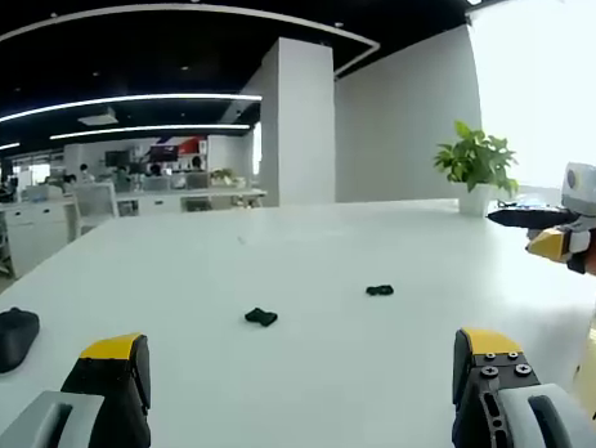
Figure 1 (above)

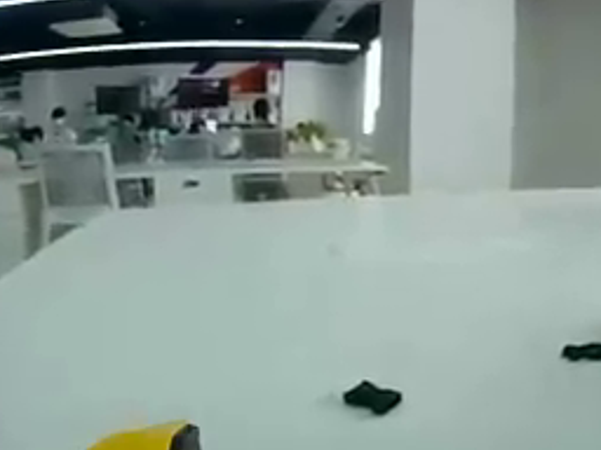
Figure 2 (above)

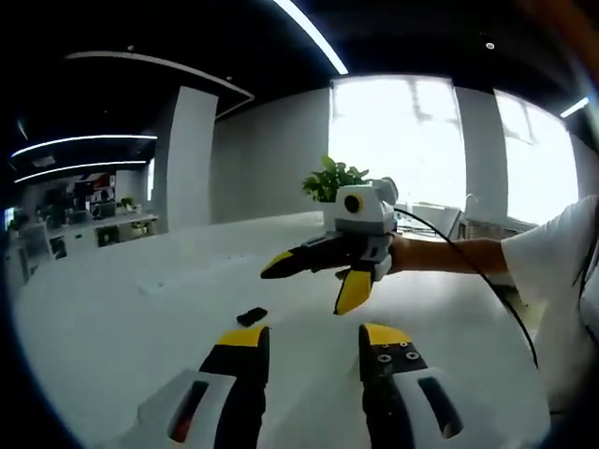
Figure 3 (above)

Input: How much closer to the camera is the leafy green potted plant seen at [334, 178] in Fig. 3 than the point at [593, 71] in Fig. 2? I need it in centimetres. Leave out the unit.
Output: 200.3
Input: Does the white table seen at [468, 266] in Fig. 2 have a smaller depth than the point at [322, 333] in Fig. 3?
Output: no
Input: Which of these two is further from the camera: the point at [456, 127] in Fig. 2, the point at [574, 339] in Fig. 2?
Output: point at [456, 127] in Fig. 2
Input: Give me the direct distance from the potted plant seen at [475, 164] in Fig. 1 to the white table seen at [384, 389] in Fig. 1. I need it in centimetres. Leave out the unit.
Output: 100.9
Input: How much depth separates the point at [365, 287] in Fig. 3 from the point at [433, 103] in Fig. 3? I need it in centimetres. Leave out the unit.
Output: 151.4
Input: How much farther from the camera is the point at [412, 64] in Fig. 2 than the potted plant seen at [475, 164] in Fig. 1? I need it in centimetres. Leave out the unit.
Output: 211.4
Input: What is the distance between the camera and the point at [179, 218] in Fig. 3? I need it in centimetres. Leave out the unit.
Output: 235.0
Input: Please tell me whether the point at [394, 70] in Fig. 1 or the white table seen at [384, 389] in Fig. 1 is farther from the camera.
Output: point at [394, 70] in Fig. 1
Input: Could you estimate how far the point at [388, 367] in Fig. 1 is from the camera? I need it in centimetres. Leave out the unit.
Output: 18.4
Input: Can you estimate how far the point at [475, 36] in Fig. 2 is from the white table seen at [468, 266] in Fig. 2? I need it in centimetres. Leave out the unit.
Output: 291.1
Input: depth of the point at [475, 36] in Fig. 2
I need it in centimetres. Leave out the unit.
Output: 297.3
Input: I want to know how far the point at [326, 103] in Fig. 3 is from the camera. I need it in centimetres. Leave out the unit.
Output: 233.9
